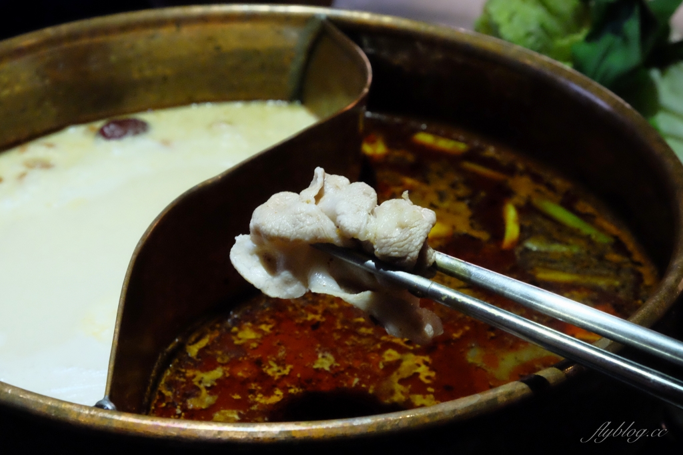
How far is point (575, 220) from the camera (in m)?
0.463
